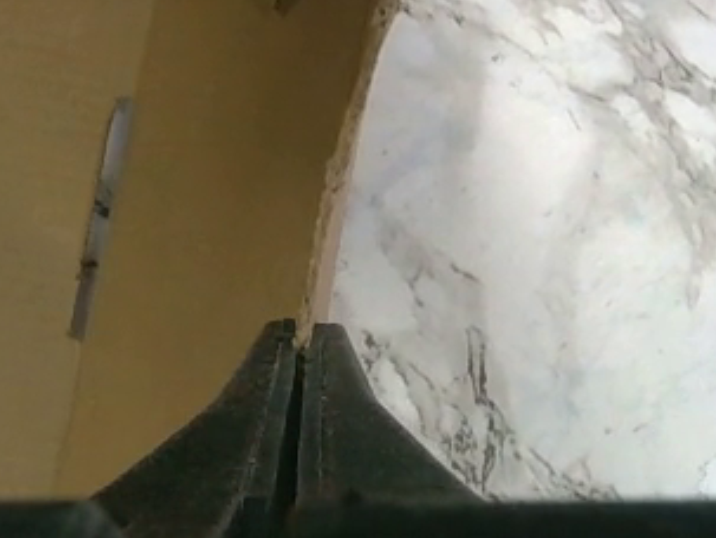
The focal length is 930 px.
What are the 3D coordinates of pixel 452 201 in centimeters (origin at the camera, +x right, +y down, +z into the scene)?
(2.7, -1.9, 26.1)

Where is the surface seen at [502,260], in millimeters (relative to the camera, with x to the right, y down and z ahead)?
(41, -3, 263)

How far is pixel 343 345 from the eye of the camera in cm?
13.2

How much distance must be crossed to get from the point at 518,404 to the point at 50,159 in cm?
14.1

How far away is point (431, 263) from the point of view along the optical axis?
0.258 metres

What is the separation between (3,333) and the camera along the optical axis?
0.226m

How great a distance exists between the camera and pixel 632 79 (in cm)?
27.7

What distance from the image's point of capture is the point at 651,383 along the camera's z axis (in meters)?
0.270

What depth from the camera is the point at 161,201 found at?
23.6 cm

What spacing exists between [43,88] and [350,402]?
0.522ft

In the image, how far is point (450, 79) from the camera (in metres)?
0.264

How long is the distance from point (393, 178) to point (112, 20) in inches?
3.39

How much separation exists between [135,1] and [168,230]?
6.1 centimetres

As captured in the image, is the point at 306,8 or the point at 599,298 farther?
the point at 599,298

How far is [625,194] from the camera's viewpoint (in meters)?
0.273

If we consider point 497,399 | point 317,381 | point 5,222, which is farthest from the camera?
point 497,399

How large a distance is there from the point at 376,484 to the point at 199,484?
0.052 ft

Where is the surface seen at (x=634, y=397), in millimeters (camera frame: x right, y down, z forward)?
(79, 37, 268)

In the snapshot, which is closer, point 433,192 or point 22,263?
point 22,263

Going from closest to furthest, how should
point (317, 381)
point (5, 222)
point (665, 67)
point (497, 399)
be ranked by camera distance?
point (317, 381) < point (5, 222) < point (497, 399) < point (665, 67)

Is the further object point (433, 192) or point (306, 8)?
point (433, 192)

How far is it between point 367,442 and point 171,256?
150 millimetres

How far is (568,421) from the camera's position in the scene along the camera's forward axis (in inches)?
10.34
